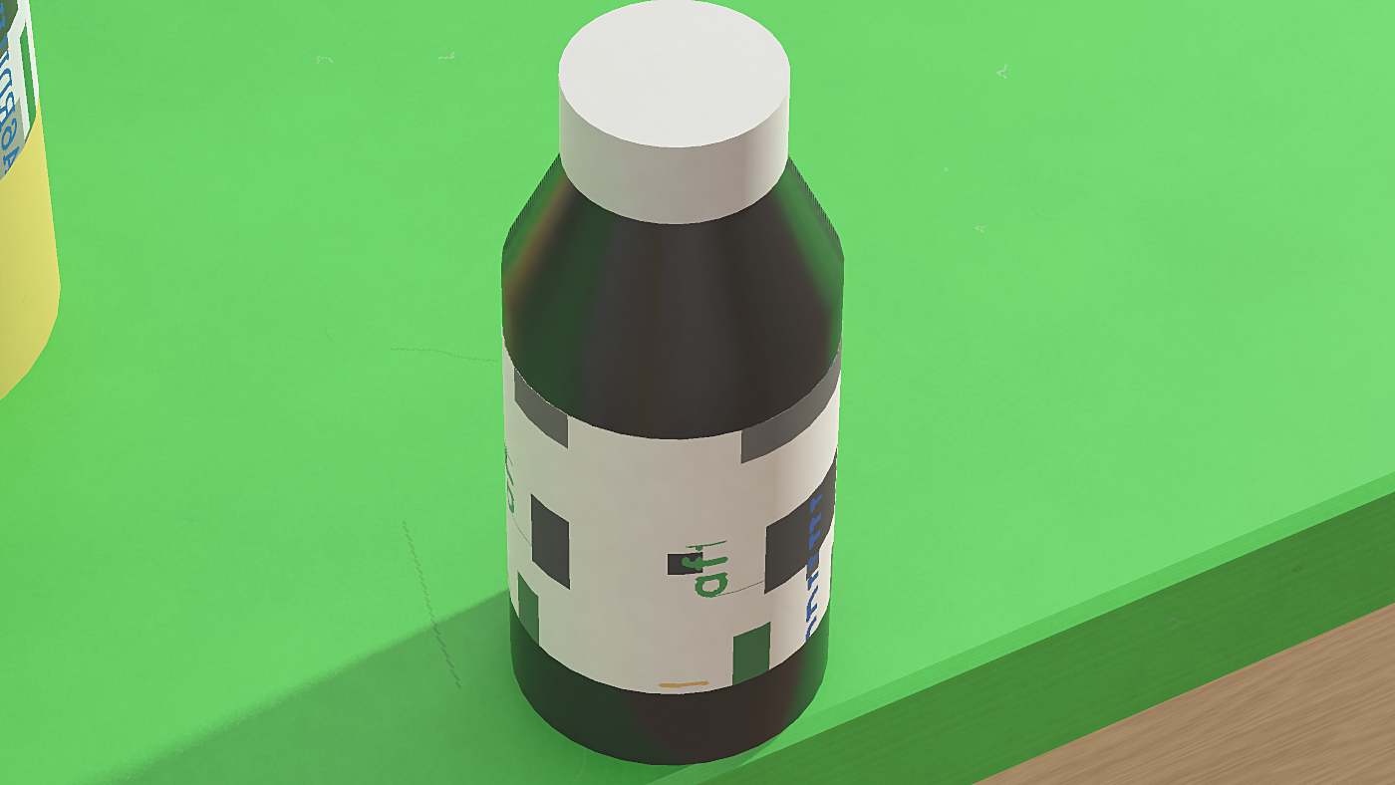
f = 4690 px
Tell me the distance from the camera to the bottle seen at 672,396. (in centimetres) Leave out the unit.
61.5
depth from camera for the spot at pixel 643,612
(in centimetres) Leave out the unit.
64.3
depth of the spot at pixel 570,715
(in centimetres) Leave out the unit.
66.4
